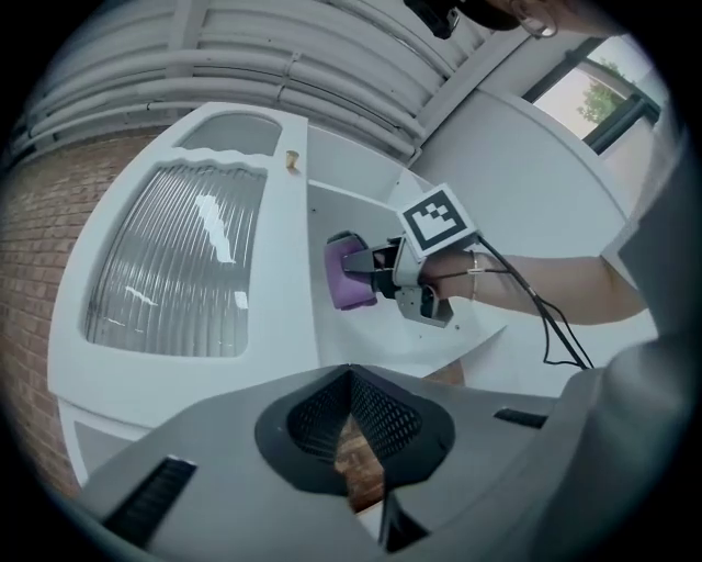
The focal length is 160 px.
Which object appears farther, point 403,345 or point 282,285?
point 403,345

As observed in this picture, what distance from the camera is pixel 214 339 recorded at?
11.0 centimetres

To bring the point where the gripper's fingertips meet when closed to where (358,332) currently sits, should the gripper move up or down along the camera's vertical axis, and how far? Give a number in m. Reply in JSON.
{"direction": "down", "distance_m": 0.091}

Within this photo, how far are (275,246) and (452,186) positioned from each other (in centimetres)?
132.0

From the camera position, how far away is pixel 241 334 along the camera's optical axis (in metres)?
0.12

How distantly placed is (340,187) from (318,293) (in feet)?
1.38

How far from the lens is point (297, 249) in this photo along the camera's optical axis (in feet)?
0.57

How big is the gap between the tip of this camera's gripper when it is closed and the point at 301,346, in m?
0.06

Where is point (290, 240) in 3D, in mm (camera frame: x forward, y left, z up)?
(173, 67, 44)

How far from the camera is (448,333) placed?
0.41m

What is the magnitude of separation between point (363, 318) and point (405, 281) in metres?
0.32

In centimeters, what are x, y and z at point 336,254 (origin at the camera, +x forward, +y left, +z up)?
(26.2, 2.3, 4.4)

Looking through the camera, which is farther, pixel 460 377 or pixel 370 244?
pixel 460 377

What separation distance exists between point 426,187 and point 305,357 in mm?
798

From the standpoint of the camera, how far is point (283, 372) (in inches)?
4.69

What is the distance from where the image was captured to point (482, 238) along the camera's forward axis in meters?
0.16

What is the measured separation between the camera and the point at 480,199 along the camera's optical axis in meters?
0.82

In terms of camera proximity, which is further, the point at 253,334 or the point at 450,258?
the point at 450,258

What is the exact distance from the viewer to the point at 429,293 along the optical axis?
0.19m

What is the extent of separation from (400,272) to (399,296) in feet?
0.14

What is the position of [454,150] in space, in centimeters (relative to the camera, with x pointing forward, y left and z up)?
(93.2, -78.0, 98.1)

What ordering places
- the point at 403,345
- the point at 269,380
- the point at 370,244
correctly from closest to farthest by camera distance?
1. the point at 269,380
2. the point at 370,244
3. the point at 403,345

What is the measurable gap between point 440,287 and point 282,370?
0.625 feet

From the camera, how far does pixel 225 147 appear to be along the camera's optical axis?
0.641ft

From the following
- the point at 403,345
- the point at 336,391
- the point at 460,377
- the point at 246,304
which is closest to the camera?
the point at 336,391

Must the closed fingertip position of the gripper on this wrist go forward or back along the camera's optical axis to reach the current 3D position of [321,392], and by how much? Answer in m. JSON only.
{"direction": "back", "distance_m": 0.040}

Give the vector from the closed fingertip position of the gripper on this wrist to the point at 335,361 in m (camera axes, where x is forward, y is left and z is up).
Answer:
(0.282, 0.047, -0.149)
